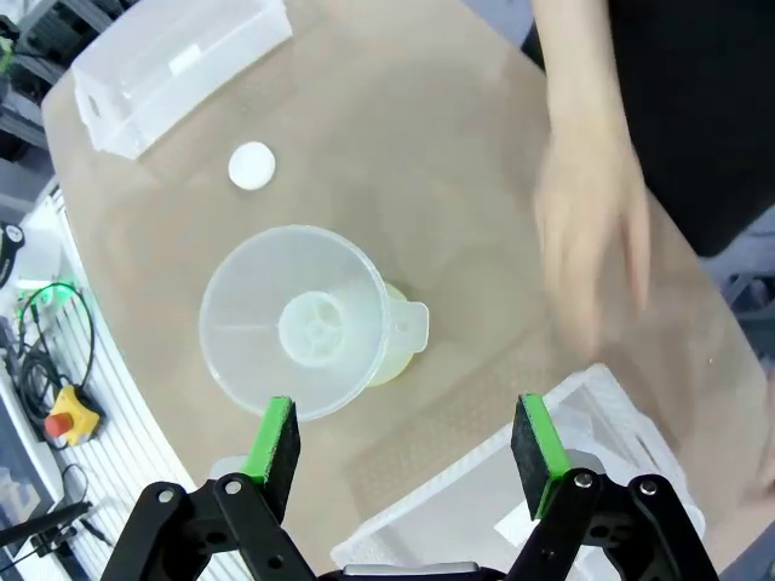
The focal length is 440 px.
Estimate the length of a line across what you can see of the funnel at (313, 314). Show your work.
True size ≈ 10.0 cm
Opposite edges: (231, 397), (369, 259)
Size in the image = √((369 - 231)² + (397 - 259)²) = 195 px
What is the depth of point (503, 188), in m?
0.426
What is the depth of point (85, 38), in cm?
148.2
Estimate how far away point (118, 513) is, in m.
0.603
